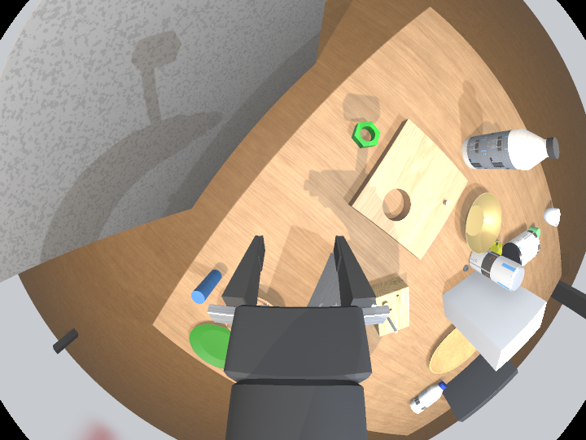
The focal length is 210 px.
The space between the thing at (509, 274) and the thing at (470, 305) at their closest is 0.3 inches.
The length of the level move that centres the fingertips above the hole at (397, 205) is 6.2 inches.
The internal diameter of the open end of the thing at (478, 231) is 4.8 inches.
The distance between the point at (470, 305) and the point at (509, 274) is 3.9 inches.
